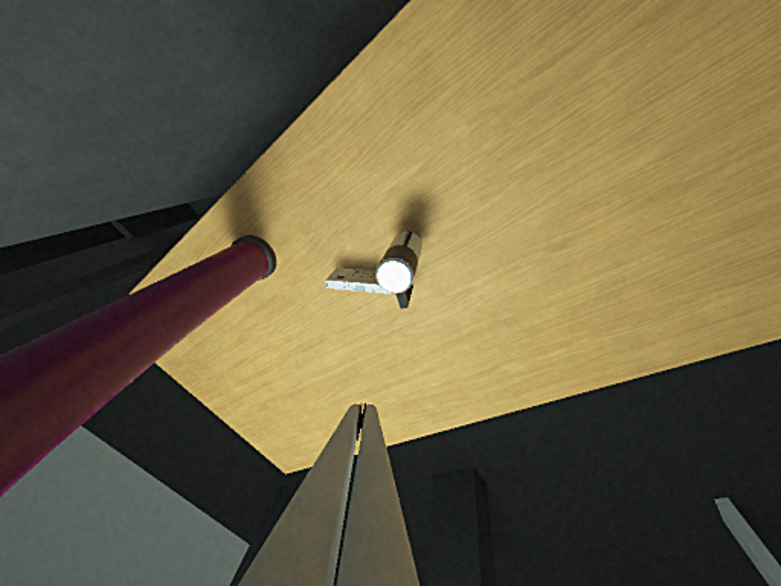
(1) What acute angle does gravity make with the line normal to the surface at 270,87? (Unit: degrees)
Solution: 90°
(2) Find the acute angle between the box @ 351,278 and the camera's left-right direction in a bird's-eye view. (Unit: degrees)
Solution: 0°
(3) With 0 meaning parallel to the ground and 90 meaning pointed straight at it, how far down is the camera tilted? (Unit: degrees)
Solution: 60°
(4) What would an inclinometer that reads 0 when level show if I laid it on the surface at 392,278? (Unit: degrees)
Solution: 0°
